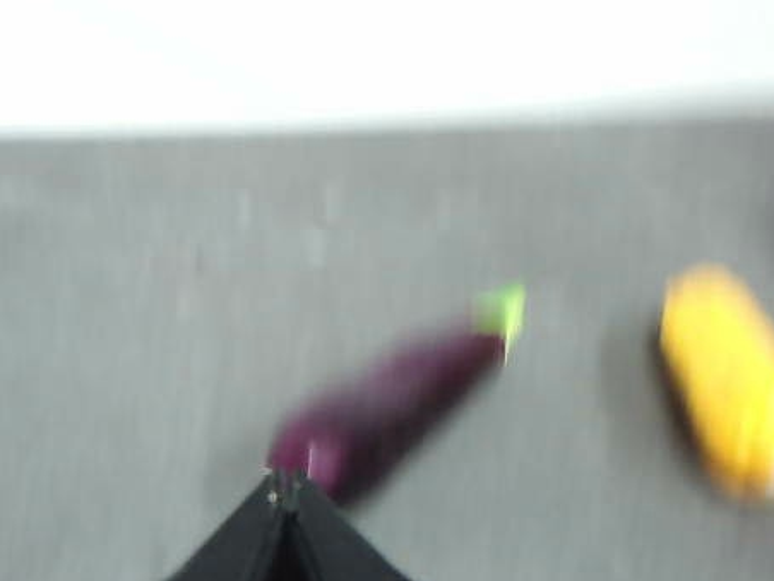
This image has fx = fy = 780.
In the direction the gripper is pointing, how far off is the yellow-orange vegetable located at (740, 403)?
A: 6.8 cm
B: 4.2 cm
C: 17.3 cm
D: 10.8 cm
C
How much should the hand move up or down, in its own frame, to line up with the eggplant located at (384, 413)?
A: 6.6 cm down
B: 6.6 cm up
A
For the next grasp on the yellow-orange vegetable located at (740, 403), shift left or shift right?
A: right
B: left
A
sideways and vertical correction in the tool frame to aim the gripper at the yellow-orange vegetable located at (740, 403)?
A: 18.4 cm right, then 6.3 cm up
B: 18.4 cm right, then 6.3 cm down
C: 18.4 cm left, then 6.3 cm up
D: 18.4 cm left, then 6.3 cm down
B
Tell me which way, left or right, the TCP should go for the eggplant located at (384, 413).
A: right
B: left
A
